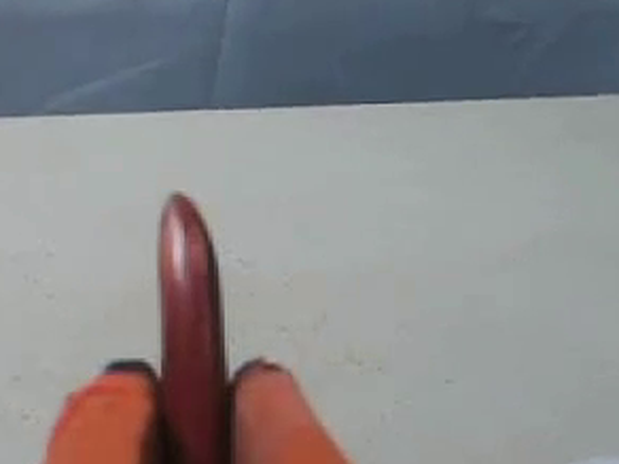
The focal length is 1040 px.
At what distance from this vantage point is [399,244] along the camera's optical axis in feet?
1.646

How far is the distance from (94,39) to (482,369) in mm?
354

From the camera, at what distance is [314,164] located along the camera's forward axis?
1.817ft

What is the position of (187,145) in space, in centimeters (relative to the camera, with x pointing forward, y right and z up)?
(54.2, -6.3, 4.5)

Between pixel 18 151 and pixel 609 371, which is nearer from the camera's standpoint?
pixel 609 371

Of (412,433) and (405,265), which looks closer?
(412,433)

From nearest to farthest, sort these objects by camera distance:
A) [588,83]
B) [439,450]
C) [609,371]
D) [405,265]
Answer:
[439,450] < [609,371] < [405,265] < [588,83]

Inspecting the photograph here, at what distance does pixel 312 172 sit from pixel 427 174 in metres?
0.066

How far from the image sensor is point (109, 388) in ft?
0.353

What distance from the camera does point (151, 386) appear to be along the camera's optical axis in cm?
10.8

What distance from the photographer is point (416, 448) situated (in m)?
0.382

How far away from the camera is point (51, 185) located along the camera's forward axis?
0.478 metres

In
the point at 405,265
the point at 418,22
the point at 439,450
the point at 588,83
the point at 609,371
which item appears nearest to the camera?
the point at 439,450

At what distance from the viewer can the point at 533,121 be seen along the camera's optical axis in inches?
26.24

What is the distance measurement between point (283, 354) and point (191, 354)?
11.90 inches

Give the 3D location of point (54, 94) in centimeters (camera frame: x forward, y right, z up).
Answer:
(66.9, -16.7, 9.0)

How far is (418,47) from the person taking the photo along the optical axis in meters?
0.769

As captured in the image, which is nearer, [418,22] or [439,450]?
[439,450]

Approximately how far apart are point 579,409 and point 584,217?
6.55 inches

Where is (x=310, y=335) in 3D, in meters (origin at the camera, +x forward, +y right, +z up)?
(0.424, 0.000, -0.041)

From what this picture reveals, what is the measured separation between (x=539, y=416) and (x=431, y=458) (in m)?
0.056

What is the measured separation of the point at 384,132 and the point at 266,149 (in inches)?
3.31

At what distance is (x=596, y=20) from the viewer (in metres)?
0.826
